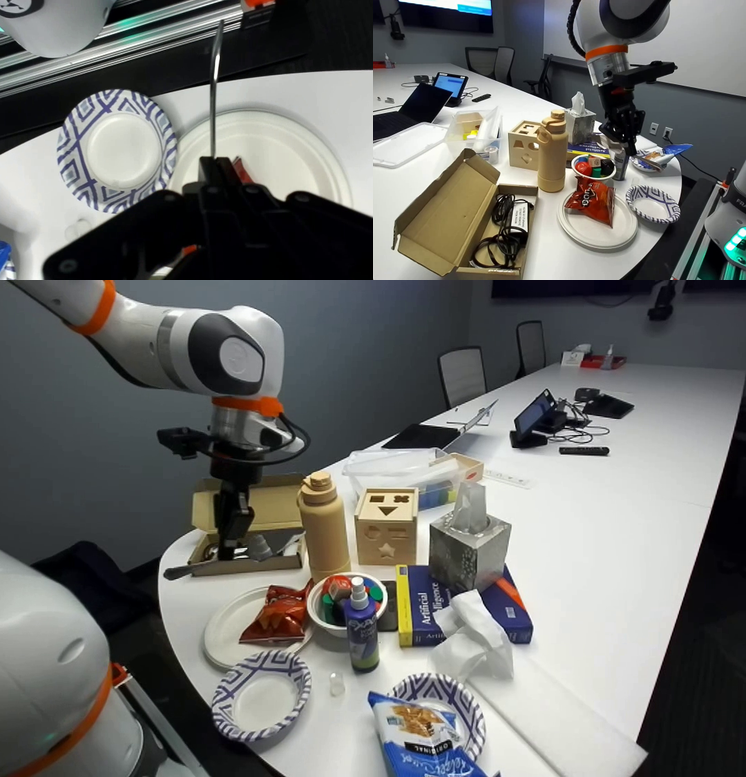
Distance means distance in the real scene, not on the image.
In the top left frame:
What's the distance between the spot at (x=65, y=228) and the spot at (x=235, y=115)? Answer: 26.8 centimeters
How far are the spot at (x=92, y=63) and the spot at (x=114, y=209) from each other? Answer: 18.9 centimeters
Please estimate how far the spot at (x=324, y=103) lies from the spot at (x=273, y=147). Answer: 8.0 centimeters
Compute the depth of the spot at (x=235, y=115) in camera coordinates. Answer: 37.6 centimeters
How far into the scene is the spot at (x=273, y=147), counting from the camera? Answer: 38.2 centimeters
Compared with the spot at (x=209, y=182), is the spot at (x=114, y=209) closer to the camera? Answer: No
